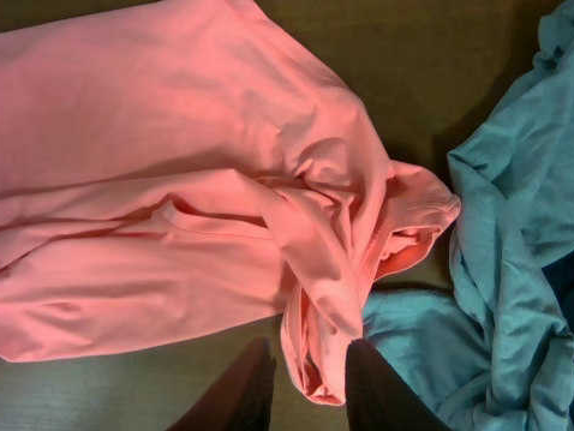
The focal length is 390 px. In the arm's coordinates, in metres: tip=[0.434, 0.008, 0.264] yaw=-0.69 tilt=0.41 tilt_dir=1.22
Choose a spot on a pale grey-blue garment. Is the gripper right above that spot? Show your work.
Pale grey-blue garment: pixel (477, 347)
Spot straight below the gripper: (347, 249)
Offset right in the picture ≈ 0.107 m
Offset up in the picture ≈ -0.087 m
Picture right, in the arm's axes = (cos(yaw), sin(yaw)) = (cos(-0.69), sin(-0.69)) = (0.771, -0.637)
Picture up, in the arm's axes = (-sin(yaw), cos(yaw)) = (0.637, 0.771)
Move = offset right × picture right + offset up × picture up = 0.107 × (0.771, -0.637) + (-0.087) × (0.637, 0.771) = (0.027, -0.135) m
Target = tip + move = (0.434, 0.008) + (0.027, -0.135) = (0.461, -0.127) m
Distance to move = √(0.027² + (-0.135)²) = 0.138 m
Lined up (within 0.02 m)? 0.138 ≥ 0.02, so no
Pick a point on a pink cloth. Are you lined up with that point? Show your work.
Pink cloth: pixel (173, 198)
Spot straight below the gripper: (347, 249)
Offset right in the picture ≈ -0.158 m
Offset up in the picture ≈ 0.038 m
Picture right, in the arm's axes = (cos(yaw), sin(yaw)) = (cos(-0.69), sin(-0.69)) = (0.771, -0.637)
Picture up, in the arm's axes = (-sin(yaw), cos(yaw)) = (0.637, 0.771)
Move = offset right × picture right + offset up × picture up = -0.158 × (0.771, -0.637) + 0.038 × (0.637, 0.771) = (-0.098, 0.130) m
Target = tip + move = (0.434, 0.008) + (-0.098, 0.130) = (0.336, 0.138) m
Distance to move = √((-0.098)² + 0.130²) = 0.163 m
Lined up (within 0.02 m)? 0.163 ≥ 0.02, so no
